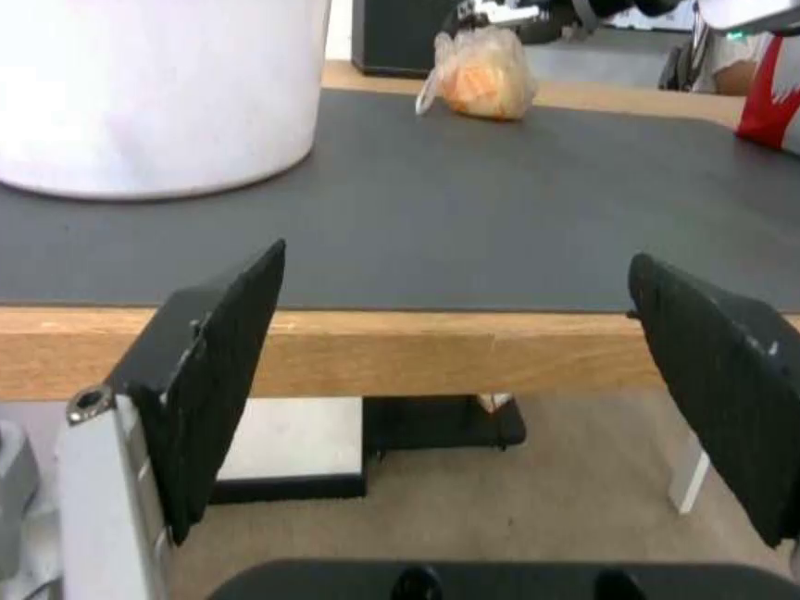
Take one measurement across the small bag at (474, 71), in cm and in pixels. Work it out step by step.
Actual size ~ 10.1 cm
Opposite edges: (433, 69), (532, 76)
Size in the image = sqrt((532 - 433)**2 + (76 - 69)**2) = 99 px
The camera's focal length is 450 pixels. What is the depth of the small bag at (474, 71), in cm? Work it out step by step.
Depth = focal length * actual size / size in the image = 450 * 10.1 / 99 = 45.9 cm
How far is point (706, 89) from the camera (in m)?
1.93
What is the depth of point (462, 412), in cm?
125.0
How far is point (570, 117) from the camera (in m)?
0.53
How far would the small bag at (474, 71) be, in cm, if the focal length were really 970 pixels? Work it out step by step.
Depth = focal length * actual size / size in the image = 970 * 10.1 / 99 = 99.0 cm
